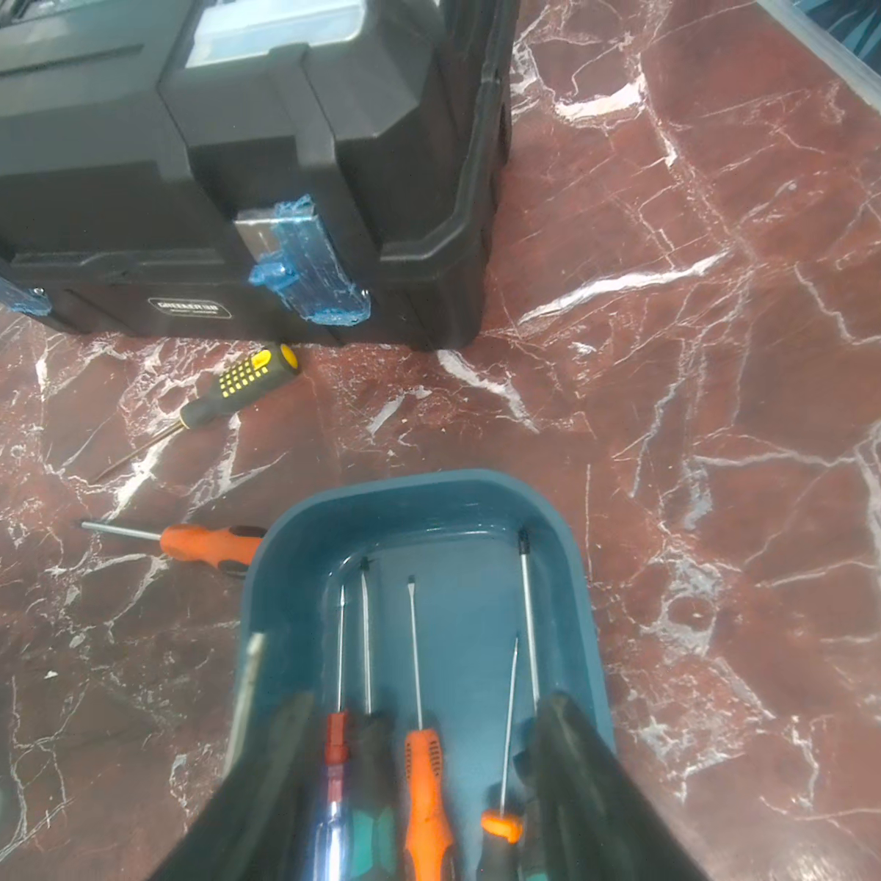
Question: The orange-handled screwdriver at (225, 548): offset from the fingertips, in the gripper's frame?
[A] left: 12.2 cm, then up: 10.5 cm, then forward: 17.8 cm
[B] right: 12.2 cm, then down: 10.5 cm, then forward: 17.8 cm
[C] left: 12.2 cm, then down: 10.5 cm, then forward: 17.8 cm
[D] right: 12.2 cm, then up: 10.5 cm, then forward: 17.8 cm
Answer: [C] left: 12.2 cm, then down: 10.5 cm, then forward: 17.8 cm

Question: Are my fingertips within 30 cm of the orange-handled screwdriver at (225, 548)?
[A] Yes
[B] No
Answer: [A] Yes

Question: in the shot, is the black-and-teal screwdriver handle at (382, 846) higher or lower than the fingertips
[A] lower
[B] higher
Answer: [A] lower

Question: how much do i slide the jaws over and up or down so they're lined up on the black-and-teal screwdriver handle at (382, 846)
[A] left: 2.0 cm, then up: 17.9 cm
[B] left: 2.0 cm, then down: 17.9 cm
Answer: [B] left: 2.0 cm, then down: 17.9 cm

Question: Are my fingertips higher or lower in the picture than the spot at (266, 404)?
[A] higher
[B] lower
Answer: [B] lower

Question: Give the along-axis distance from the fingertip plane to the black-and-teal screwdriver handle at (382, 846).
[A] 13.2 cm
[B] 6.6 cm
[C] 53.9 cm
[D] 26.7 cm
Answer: [B] 6.6 cm

